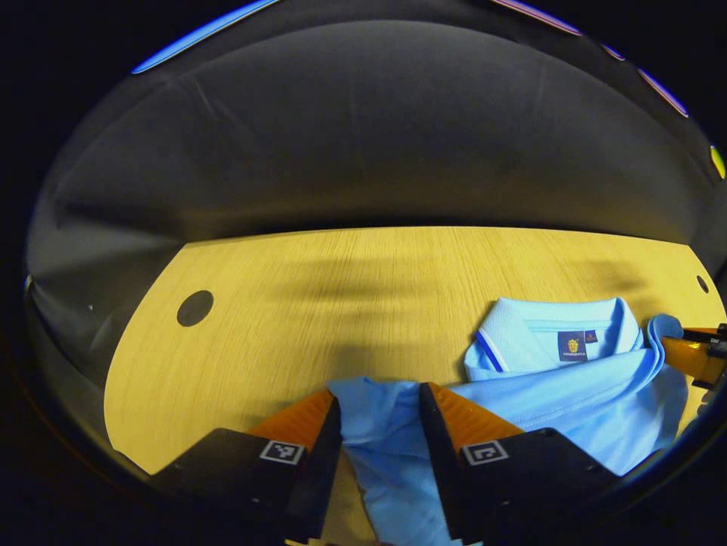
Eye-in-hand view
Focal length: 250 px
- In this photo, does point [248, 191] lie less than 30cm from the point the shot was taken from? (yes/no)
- yes
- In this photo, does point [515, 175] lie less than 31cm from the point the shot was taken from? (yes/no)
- yes
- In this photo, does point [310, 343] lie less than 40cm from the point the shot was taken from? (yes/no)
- yes
